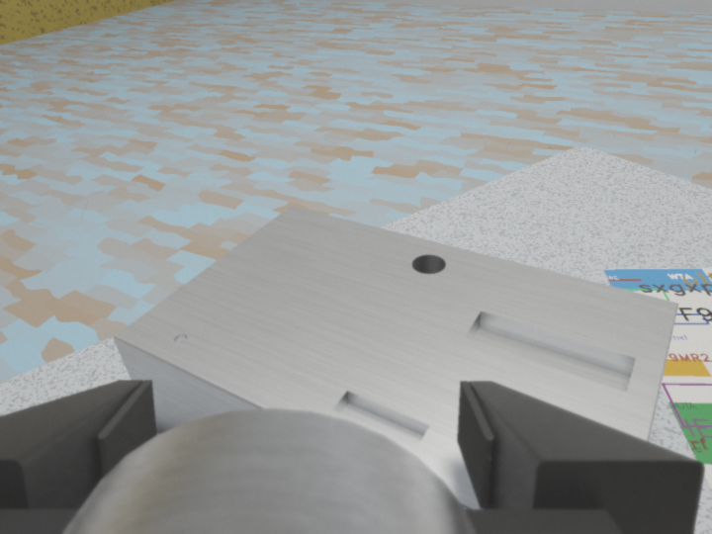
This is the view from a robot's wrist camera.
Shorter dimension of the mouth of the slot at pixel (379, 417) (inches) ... 0.3 inches
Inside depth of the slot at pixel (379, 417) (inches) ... 0.2 inches
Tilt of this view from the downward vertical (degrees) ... 55°
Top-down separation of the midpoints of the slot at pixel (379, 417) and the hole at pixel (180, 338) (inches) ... 2.9 inches
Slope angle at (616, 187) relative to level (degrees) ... 0°
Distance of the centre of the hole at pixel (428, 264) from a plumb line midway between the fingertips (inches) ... 3.7 inches
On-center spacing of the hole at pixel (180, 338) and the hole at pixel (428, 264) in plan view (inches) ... 3.7 inches
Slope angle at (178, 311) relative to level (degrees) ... 0°
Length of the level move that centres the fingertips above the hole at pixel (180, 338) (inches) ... 2.8 inches
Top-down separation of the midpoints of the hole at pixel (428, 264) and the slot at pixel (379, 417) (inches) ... 2.9 inches
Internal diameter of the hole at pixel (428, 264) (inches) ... 0.5 inches
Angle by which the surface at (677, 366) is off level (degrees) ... 0°
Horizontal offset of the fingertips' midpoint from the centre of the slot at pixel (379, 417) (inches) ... 0.8 inches
